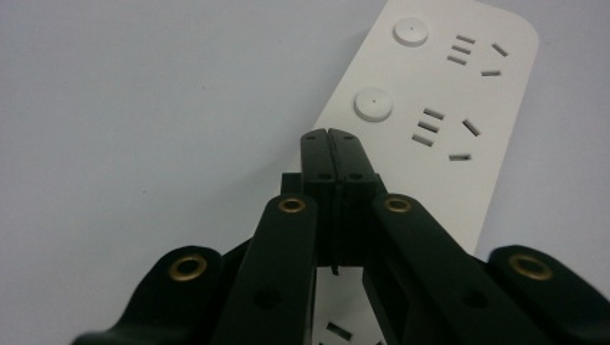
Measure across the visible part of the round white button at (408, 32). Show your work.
Physical size ≈ 1.5 cm
Opposite edges: (394, 32), (428, 32)
Size in pixels = 428 − 394 = 34 px
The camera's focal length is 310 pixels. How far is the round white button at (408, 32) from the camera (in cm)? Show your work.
Depth = focal length × physical size ÷ size in pixels = 310 × 1.5 ÷ 34 = 13.7 cm
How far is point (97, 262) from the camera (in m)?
0.134
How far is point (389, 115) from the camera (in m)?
0.123
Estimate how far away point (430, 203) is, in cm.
10.9
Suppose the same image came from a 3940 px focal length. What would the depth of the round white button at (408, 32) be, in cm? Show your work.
Depth = focal length × physical size ÷ size in pixels = 3940 × 1.5 ÷ 34 = 173.8 cm
